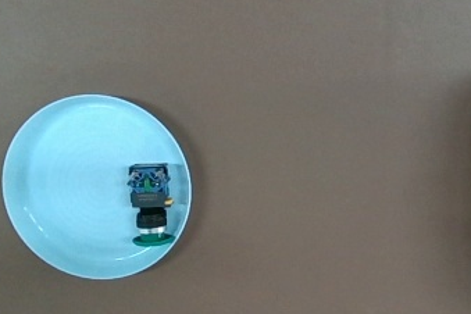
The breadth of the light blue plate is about 18.3 cm.
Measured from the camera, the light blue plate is 53.0 cm away.
